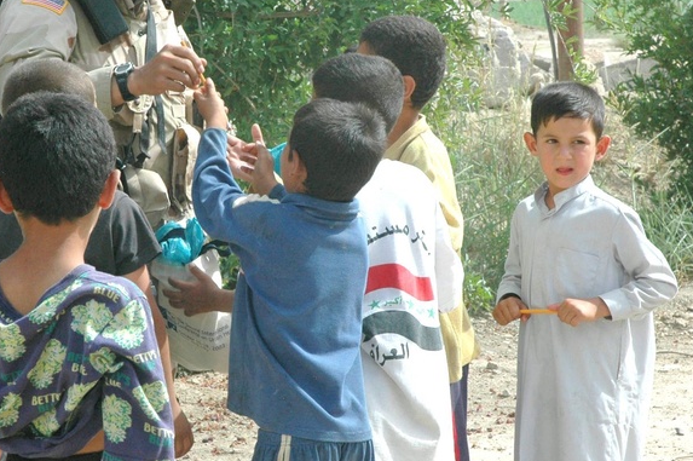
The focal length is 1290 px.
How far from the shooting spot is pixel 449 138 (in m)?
7.69

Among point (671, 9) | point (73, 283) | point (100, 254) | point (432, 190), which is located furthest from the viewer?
point (671, 9)

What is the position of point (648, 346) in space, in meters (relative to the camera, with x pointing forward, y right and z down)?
(3.70, 0.86, 0.33)

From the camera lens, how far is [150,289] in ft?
10.1

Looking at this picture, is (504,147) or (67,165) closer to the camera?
(67,165)

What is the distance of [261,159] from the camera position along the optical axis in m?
3.07

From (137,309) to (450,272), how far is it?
4.32 feet

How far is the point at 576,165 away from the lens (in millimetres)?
3663

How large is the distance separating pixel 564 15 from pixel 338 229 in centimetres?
307

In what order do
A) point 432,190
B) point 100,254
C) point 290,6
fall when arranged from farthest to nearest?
point 290,6 → point 432,190 → point 100,254

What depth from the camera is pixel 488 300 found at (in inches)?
300

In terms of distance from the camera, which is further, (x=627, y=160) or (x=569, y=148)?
(x=627, y=160)

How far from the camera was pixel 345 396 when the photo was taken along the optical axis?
9.60 ft

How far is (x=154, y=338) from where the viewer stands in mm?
2276

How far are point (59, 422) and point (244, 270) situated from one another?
30.8 inches

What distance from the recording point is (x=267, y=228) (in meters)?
2.90

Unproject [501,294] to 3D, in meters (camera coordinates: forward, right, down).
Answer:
(3.77, 0.45, 0.19)

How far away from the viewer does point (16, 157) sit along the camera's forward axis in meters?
2.29

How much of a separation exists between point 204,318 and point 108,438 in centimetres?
122

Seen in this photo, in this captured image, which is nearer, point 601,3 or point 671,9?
point 601,3

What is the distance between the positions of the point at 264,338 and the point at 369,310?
345 mm

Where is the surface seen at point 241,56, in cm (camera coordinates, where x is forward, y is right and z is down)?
(559, -46, -76)

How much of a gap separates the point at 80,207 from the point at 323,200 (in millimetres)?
768
